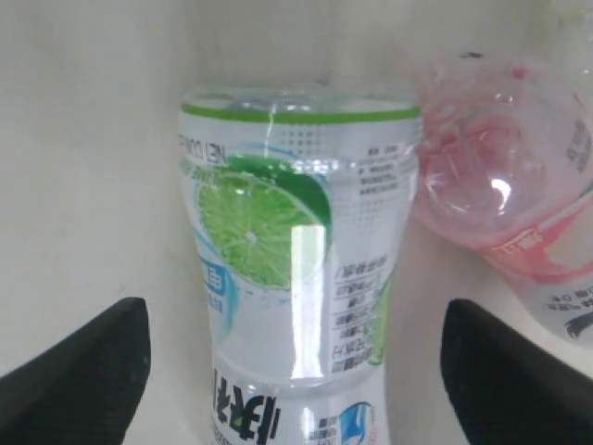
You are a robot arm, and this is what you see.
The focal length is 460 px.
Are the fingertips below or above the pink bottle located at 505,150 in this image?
below

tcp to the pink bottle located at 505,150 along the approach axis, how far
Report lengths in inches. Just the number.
1.6

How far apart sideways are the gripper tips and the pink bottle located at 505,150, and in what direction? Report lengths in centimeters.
right 6.8

